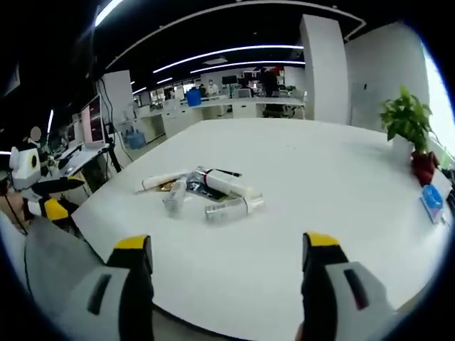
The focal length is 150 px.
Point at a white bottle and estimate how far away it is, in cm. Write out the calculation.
Location: (232, 209)
Opposite edges: (232, 199), (237, 219)
Apparent span = √((237 − 232)² + (219 − 199)²) = 21 px
Physical span ≈ 4.2 cm
Distance = focal length × physical span / apparent span = 150 × 4.2 / 21 = 30.0 cm
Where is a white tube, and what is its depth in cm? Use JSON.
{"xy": [153, 181], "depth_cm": 40.7}
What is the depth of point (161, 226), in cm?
28.4
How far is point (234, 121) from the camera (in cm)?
104.1
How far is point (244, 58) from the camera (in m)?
4.471
